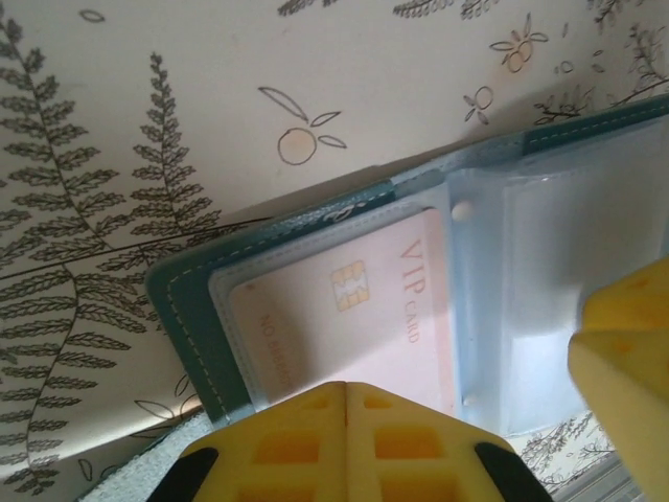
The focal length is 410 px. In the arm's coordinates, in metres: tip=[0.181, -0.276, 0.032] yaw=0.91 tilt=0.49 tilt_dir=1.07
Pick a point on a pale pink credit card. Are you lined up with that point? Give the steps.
Pale pink credit card: pixel (356, 313)
Going straight down, the gripper lands at: (324, 373)
Gap right in the picture ≈ 0.009 m
Gap up in the picture ≈ 0.015 m
Picture right, in the arm's axes = (cos(yaw), sin(yaw)) = (cos(0.91), sin(0.91)) = (0.614, 0.790)
Picture up, in the arm's axes = (-sin(yaw), cos(yaw)) = (-0.790, 0.614)
Move = gap right * picture right + gap up * picture up = 0.009 * (0.614, 0.790) + 0.015 * (-0.790, 0.614) = (-0.006, 0.016) m
Goal = tip + move = (0.181, -0.276) + (-0.006, 0.016) = (0.175, -0.260) m
Distance to move = sqrt((-0.006)^2 + 0.016^2) = 0.017 m
Lined up (within 0.02 m)? 0.017 < 0.02, so yes
